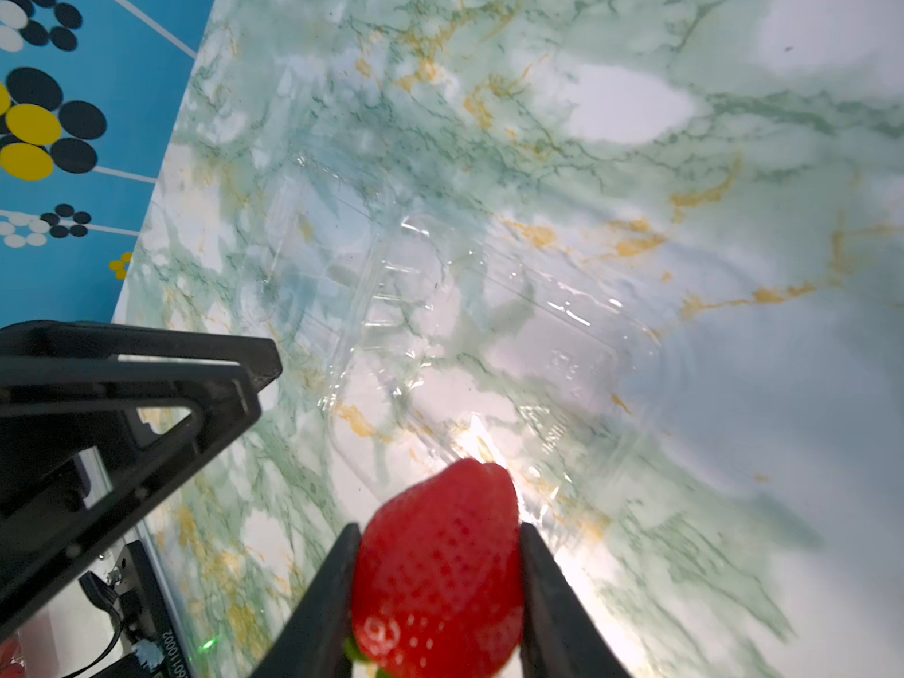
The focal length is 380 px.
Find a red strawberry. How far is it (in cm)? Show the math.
Location: (437, 593)
Edges: (356, 568), (520, 568)
Apparent size = 520 - 356 = 164 px
True size ~ 3.1 cm
Distance from the camera = focal length * true size / apparent size = 380 * 3.1 / 164 = 7.2 cm
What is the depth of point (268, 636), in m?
0.234
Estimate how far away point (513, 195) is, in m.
0.145
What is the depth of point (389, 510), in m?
0.081
